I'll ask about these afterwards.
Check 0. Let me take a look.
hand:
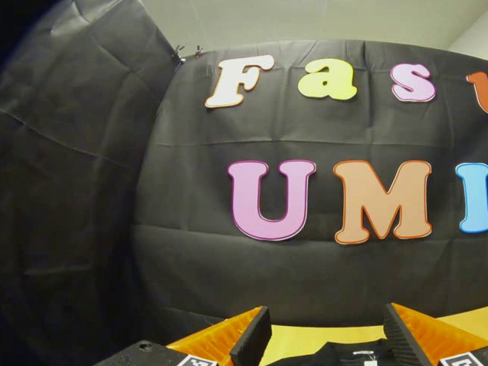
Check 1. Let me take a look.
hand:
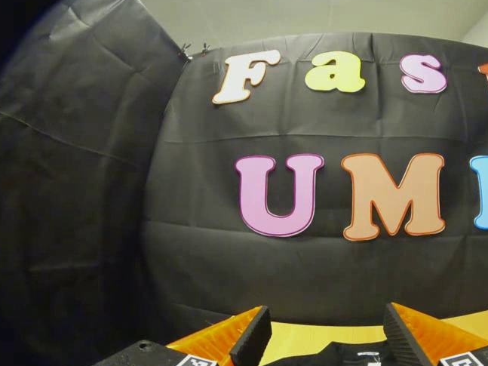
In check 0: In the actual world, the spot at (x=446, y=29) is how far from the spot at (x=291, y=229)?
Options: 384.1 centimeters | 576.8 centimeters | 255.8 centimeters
255.8 centimeters
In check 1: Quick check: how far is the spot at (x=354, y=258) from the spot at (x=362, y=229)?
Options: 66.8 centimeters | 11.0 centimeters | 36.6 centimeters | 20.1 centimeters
11.0 centimeters
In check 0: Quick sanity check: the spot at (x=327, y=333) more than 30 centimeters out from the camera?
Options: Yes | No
Yes
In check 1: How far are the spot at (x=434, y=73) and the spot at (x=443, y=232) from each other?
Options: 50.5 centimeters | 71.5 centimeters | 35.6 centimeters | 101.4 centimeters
71.5 centimeters
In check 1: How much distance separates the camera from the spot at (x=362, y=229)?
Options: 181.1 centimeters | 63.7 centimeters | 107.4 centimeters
63.7 centimeters
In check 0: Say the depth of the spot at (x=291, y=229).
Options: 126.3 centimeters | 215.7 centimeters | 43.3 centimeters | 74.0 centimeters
74.0 centimeters
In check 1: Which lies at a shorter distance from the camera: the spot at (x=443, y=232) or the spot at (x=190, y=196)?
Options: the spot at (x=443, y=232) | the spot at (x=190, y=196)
the spot at (x=443, y=232)
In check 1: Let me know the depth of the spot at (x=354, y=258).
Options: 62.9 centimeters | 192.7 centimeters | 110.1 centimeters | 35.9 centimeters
62.9 centimeters
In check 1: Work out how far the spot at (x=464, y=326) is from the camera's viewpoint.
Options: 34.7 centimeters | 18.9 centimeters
34.7 centimeters
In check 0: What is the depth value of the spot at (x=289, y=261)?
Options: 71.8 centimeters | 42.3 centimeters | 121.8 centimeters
71.8 centimeters
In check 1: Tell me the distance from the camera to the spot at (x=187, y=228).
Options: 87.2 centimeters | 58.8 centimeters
87.2 centimeters
